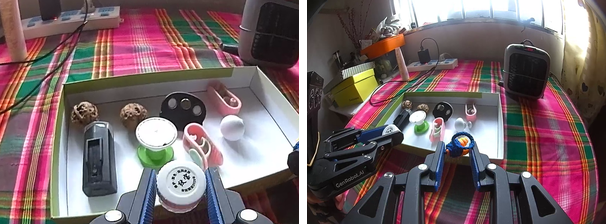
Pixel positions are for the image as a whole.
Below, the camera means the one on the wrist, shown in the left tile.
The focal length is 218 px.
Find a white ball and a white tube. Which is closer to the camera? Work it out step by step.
White ball: at (232, 127), depth ≈ 21.0 cm
White tube: at (12, 19), depth ≈ 24.2 cm
Depths: 21.0 < 24.2
Closer to the camera: white ball
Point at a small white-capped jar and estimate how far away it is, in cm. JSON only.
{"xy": [179, 185], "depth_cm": 10.9}
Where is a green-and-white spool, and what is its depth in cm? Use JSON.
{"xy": [156, 137], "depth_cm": 17.4}
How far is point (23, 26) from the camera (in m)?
0.34
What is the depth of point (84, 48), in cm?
32.6
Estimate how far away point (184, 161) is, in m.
0.12
